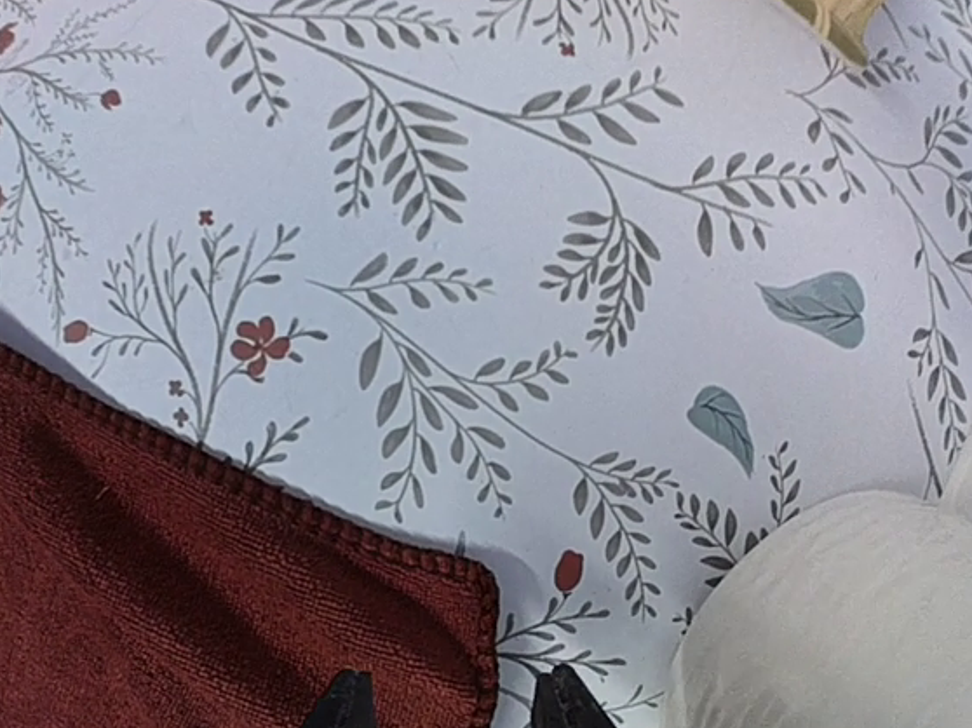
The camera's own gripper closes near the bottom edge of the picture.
What is the Euclidean distance from the gripper fingertips to the reddish-brown towel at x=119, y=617?
A: 19.6 cm
B: 9.2 cm
=> B
